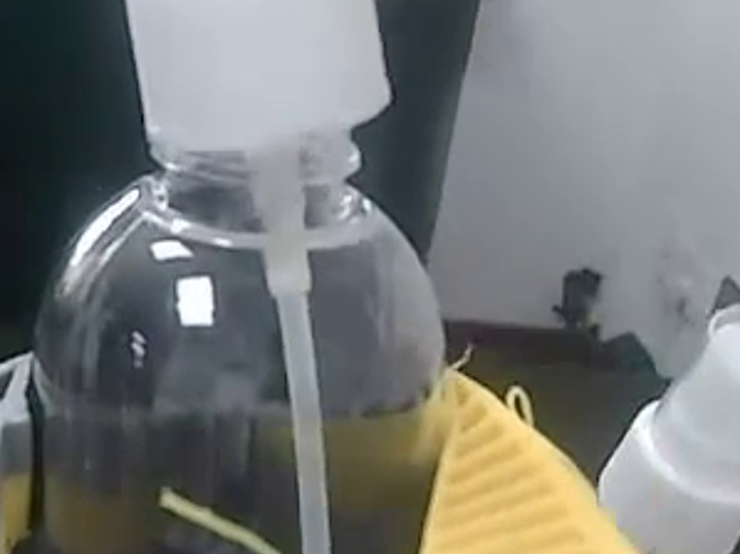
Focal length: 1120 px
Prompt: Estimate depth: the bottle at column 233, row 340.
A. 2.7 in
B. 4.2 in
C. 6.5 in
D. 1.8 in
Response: B

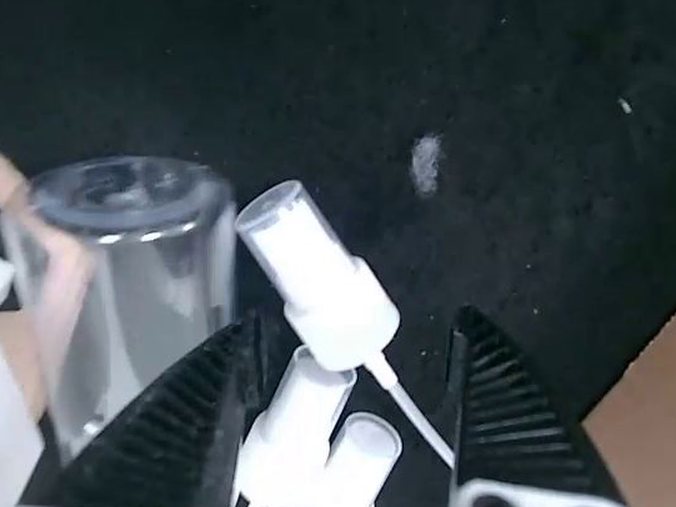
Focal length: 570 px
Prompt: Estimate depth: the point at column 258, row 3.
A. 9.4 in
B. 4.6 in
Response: B

